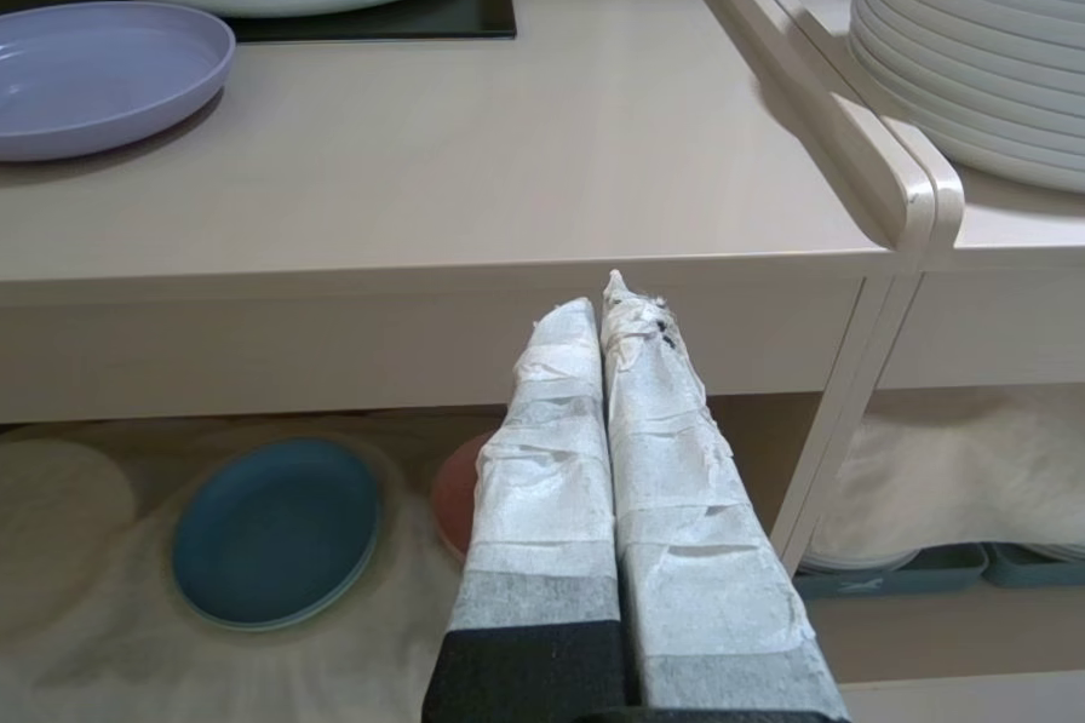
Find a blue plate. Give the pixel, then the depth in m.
[276, 533], 0.716 m
